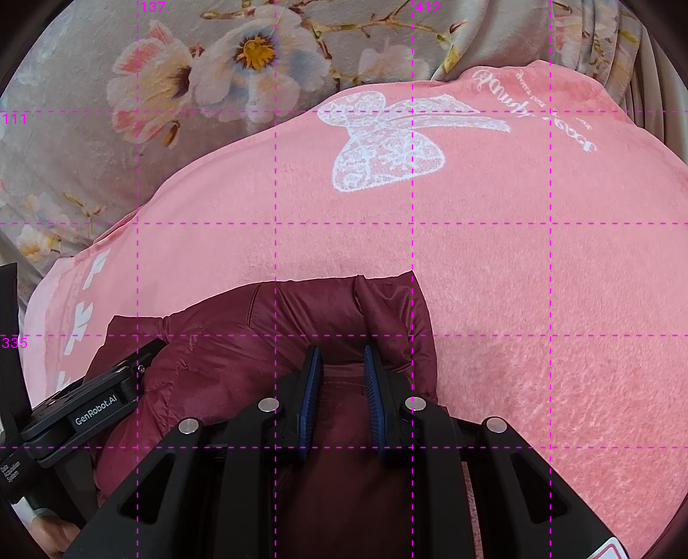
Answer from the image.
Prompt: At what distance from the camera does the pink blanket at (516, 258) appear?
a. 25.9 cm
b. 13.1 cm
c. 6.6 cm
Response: b

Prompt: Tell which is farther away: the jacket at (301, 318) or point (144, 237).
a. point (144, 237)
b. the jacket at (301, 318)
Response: a

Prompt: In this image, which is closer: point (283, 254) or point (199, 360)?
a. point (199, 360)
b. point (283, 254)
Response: a

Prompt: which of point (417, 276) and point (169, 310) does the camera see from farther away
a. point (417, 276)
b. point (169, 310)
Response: b

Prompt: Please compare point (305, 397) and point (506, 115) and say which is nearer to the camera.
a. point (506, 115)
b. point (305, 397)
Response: b

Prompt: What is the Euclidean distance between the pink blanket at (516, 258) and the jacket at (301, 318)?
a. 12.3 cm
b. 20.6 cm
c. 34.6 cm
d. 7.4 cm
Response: a

